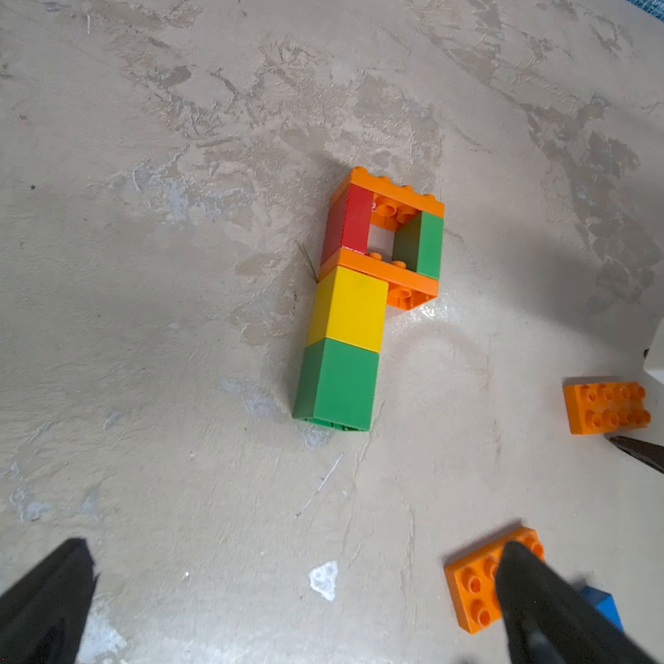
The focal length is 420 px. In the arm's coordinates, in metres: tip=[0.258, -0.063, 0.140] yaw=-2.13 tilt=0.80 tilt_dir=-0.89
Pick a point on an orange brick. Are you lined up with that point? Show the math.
Orange brick: pixel (604, 406)
Going straight down, the gripper lands at: (218, 504)
Offset right in the picture ≈ 0.260 m
Offset up in the picture ≈ 0.052 m
Picture right, in the arm's axes = (cos(yaw), sin(yaw)) = (cos(-2.13), sin(-2.13)) = (-0.531, -0.848)
Picture up, in the arm's axes = (-sin(yaw), cos(yaw)) = (0.848, -0.531)
Move = offset right * picture right + offset up * picture up = 0.260 * (-0.531, -0.848) + 0.052 * (0.848, -0.531) = (-0.094, -0.248) m
Goal = tip + move = (0.258, -0.063) + (-0.094, -0.248) = (0.164, -0.311) m
Length of the move = sqrt((-0.094)^2 + (-0.248)^2) = 0.265 m
Lined up (within 0.02 m)? 0.265 >= 0.02, so no
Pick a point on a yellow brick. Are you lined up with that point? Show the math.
Yellow brick: pixel (352, 295)
Going straight down, the gripper lands at: (218, 504)
Offset right in the picture ≈ 0.061 m
Offset up in the picture ≈ 0.099 m
Picture right, in the arm's axes = (cos(yaw), sin(yaw)) = (cos(-2.13), sin(-2.13)) = (-0.531, -0.848)
Picture up, in the arm's axes = (-sin(yaw), cos(yaw)) = (0.848, -0.531)
Move = offset right * picture right + offset up * picture up = 0.061 * (-0.531, -0.848) + 0.099 * (0.848, -0.531) = (0.052, -0.104) m
Goal = tip + move = (0.258, -0.063) + (0.052, -0.104) = (0.310, -0.167) m
Length of the move = sqrt(0.052^2 + (-0.104)^2) = 0.116 m
Lined up (within 0.02 m)? 0.116 >= 0.02, so no
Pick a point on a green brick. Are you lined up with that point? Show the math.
Green brick: pixel (339, 367)
Going straight down, the gripper lands at: (218, 504)
Offset right in the picture ≈ 0.053 m
Offset up in the picture ≈ 0.063 m
Picture right, in the arm's axes = (cos(yaw), sin(yaw)) = (cos(-2.13), sin(-2.13)) = (-0.531, -0.848)
Picture up, in the arm's axes = (-sin(yaw), cos(yaw)) = (0.848, -0.531)
Move = offset right * picture right + offset up * picture up = 0.053 * (-0.531, -0.848) + 0.063 * (0.848, -0.531) = (0.025, -0.078) m
Goal = tip + move = (0.258, -0.063) + (0.025, -0.078) = (0.283, -0.141) m
Length of the move = sqrt(0.025^2 + (-0.078)^2) = 0.082 m
Lined up (within 0.02 m)? 0.082 >= 0.02, so no
